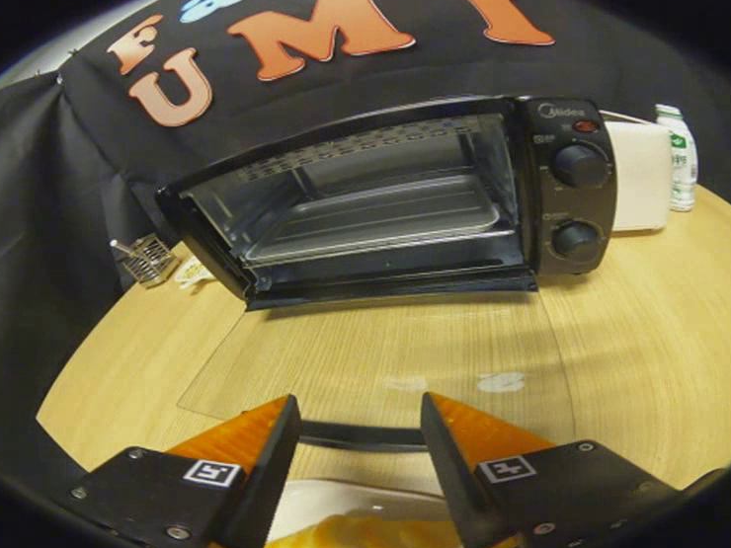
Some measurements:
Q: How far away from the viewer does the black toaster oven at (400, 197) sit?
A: The distance from the camera to the black toaster oven at (400, 197) is 32.4 cm.
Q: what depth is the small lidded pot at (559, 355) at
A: I can't find the small lidded pot in this picture.
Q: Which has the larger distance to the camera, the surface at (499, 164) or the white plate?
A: Seen from the camera, of the surface at (499, 164) and the white plate the further one is the surface at (499, 164).
